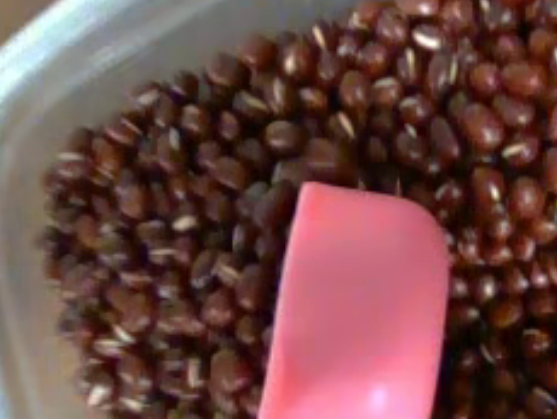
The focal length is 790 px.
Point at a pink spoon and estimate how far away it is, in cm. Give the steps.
Pixel: (364, 270)
Edges: (273, 334), (436, 362)
Span in pixels = √((436 - 273)² + (362 - 334)²) = 165 px
Actual span ≈ 2.4 cm
Depth = focal length × actual span / span in pixels = 790 × 2.4 / 165 = 11.5 cm
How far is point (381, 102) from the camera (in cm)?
14.1
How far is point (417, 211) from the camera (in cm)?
12.1
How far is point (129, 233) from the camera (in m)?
0.156
